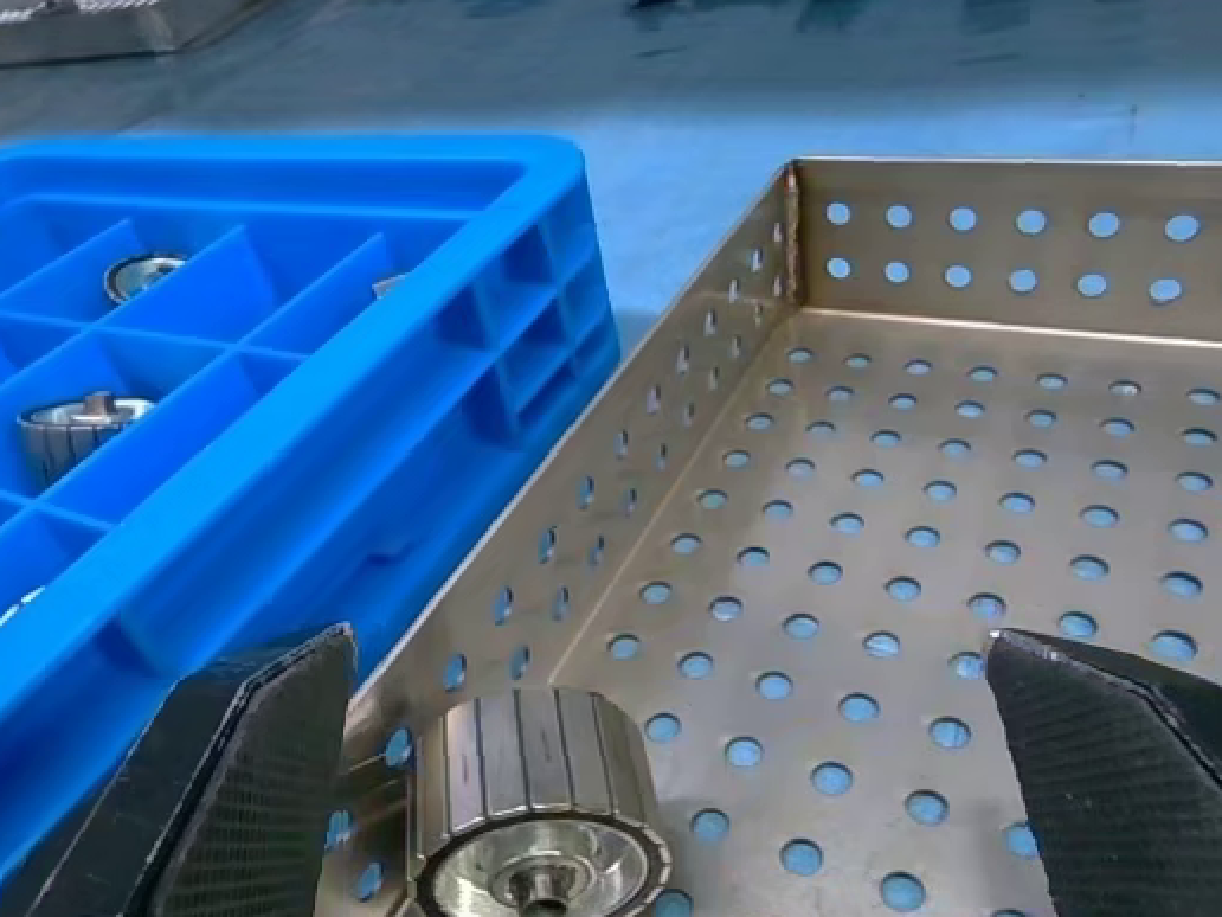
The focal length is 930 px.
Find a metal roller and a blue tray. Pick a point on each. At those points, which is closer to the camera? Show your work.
Metal roller: pixel (536, 844), depth ~ 12.3 cm
Blue tray: pixel (337, 437), depth ~ 15.7 cm
Depths: 12.3 < 15.7
Closer: metal roller
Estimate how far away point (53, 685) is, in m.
0.123
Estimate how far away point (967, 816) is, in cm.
14.3
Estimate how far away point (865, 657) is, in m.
0.167
